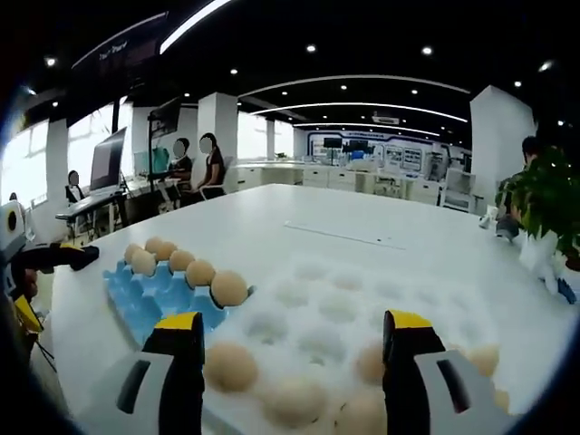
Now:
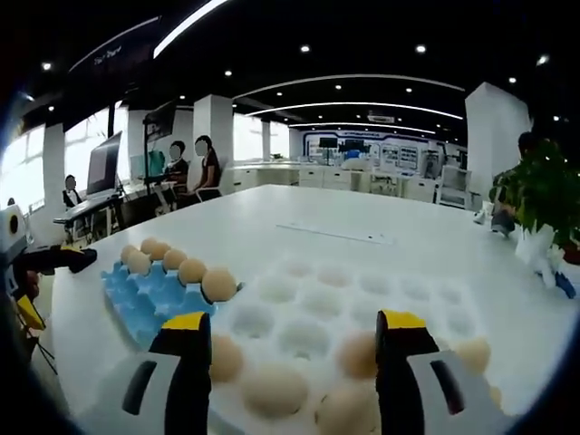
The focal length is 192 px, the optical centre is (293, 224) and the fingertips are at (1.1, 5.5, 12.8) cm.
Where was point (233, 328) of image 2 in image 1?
[245, 334]
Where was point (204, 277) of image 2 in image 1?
[213, 280]
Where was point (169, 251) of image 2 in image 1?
[176, 251]
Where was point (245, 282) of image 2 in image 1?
[256, 285]
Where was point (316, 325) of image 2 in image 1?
[331, 331]
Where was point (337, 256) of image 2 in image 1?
[346, 258]
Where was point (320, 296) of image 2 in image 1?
[333, 301]
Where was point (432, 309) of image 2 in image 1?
[444, 314]
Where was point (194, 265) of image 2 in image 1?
[202, 267]
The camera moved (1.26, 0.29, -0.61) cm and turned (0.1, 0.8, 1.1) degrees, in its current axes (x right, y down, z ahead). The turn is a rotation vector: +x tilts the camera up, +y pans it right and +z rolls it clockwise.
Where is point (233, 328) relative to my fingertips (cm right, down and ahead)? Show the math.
Match in image 1: (245, 334)
Lens distortion: too large to triangulate
Depth by eye: about 15.0 cm
Right of the camera: about -5.4 cm
Down from the camera: about 9.4 cm
From the fingertips = (right, down, depth) - fingertips = (-5.4, 9.4, 15.0) - (1.1, 5.5, 12.8) = (-6.5, 3.9, 2.2) cm
Between the fingers? no
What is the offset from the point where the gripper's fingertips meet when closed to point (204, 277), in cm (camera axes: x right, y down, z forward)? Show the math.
Match in image 1: (213, 280)
Lens distortion: small
With the camera's turn undone = (213, 280) rotated by (-0.1, -0.8, -1.1) degrees = (211, 282)
Parallax in x = 211 - 204 = 7 px, too small to triangulate
Depth by eye: about 20.1 cm
Right of the camera: about -10.4 cm
Down from the camera: about 6.2 cm
From the fingertips = (right, down, depth) - fingertips = (-10.4, 6.2, 20.1) - (1.1, 5.5, 12.8) = (-11.5, 0.7, 7.3) cm
Between the fingers? no
